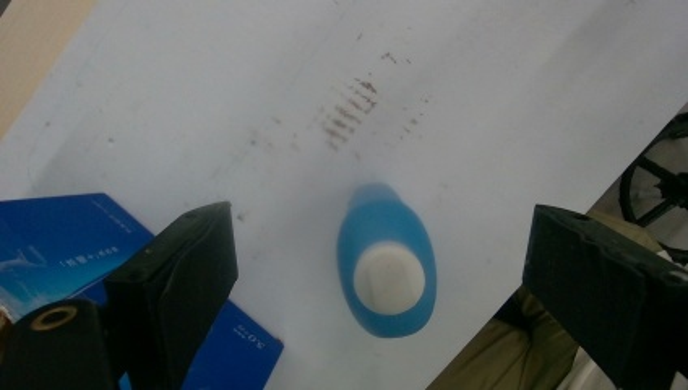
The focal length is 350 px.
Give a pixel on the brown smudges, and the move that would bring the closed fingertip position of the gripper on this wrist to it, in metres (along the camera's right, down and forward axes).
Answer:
(349, 114), offset (-0.005, -0.086, 0.228)

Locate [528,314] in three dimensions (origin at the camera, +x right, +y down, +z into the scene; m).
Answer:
(0.279, 0.181, 0.532)

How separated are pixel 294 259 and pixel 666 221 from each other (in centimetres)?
108.7

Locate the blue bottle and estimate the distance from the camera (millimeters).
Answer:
[388,268], 157 millimeters

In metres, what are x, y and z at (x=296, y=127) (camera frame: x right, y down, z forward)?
(-0.047, -0.067, 0.346)

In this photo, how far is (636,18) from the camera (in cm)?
32.1

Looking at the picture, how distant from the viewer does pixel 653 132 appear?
1.076 ft

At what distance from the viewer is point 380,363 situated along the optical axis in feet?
1.186

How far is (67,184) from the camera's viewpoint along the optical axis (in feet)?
1.193

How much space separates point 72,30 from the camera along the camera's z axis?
35.6cm

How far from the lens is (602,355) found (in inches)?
2.81

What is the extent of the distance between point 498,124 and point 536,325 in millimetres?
345

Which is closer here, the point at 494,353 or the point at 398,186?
the point at 398,186

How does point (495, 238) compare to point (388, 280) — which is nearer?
point (388, 280)

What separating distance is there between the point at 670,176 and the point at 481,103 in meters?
0.810

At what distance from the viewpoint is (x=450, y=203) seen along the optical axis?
13.54 inches

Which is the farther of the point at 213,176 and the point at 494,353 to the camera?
the point at 494,353

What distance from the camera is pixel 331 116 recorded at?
0.343 meters

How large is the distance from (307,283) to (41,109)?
327mm

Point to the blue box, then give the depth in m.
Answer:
(57, 244), 0.262 m
